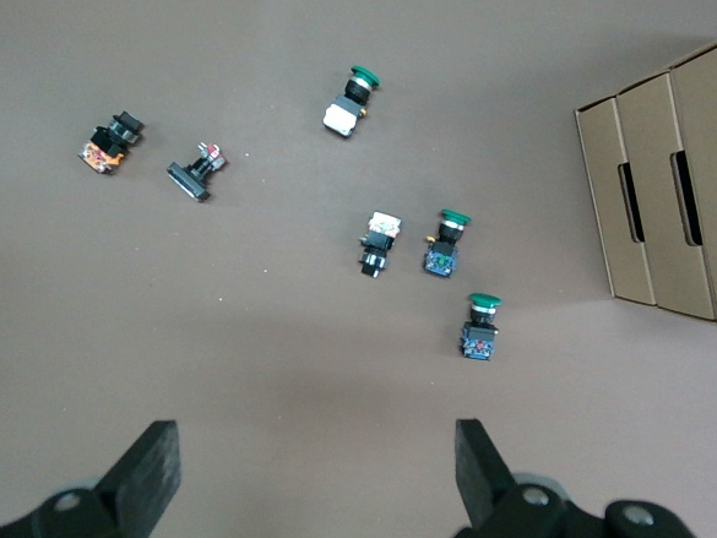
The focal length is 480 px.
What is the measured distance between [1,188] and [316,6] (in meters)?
0.450

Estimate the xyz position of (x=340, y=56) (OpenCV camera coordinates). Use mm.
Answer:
(-23, -258, 572)

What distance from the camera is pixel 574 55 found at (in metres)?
0.580

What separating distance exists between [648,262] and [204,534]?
64.3 cm

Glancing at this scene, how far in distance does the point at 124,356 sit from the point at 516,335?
1.649 ft

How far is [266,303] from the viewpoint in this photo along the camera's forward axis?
0.598 metres

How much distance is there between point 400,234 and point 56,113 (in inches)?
17.68

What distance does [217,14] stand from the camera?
0.564 m

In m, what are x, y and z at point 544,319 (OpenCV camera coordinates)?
(0.237, 0.064, 0.609)

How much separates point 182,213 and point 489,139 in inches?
15.45

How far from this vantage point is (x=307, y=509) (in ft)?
2.052

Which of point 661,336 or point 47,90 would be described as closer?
point 47,90

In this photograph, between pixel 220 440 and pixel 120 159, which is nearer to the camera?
pixel 120 159

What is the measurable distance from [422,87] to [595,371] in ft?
1.391

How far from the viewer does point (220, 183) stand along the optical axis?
1.909ft

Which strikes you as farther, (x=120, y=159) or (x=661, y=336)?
(x=661, y=336)

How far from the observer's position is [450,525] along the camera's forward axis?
63.2cm

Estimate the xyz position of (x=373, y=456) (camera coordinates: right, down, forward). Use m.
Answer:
(0.019, 0.245, 0.621)

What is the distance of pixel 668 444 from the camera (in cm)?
62.9

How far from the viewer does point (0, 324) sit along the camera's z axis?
592mm

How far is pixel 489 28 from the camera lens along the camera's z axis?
0.574 meters
